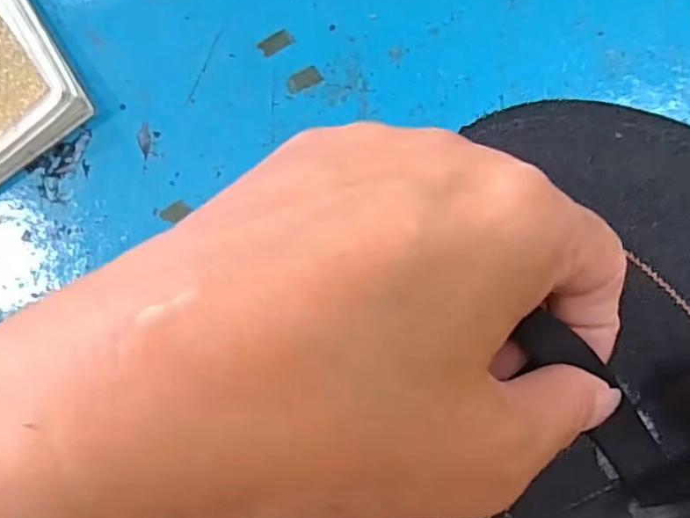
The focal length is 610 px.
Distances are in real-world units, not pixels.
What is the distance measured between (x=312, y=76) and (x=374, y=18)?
35 mm

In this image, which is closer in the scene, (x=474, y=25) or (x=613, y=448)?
(x=613, y=448)

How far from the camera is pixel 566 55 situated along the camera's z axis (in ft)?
0.779

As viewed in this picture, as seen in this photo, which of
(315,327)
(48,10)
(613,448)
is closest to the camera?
(315,327)

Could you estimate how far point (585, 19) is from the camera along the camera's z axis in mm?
236

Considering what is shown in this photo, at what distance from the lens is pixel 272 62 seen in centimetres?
26.2

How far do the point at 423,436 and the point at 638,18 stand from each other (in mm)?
209

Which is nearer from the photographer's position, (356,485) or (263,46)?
(356,485)

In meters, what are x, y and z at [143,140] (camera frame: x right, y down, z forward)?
(-0.086, -0.051, 0.271)

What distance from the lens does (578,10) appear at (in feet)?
0.777

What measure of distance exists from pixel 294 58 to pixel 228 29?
1.28 inches

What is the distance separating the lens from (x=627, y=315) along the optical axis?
0.162m

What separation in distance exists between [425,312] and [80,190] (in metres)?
0.223

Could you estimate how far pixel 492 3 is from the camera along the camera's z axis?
244 mm

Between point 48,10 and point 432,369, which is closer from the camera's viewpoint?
point 432,369

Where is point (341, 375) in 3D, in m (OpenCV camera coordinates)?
(0.000, 0.017, 0.091)

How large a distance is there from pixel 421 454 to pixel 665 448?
94 mm

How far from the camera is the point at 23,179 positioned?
0.920ft

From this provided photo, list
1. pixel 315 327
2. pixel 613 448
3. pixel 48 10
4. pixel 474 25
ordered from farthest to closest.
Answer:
pixel 48 10 → pixel 474 25 → pixel 613 448 → pixel 315 327

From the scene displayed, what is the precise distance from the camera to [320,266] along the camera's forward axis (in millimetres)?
95

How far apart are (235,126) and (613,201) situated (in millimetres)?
160

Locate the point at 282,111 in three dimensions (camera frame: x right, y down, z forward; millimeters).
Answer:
(-25, -62, 260)

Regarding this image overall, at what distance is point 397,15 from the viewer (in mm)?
252
